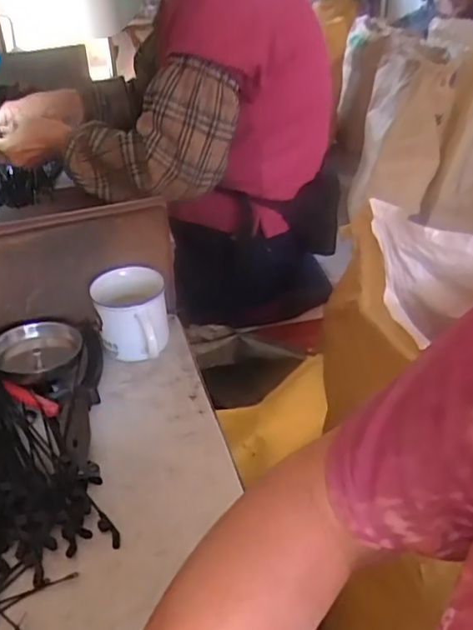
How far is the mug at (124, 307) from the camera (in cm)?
53.1
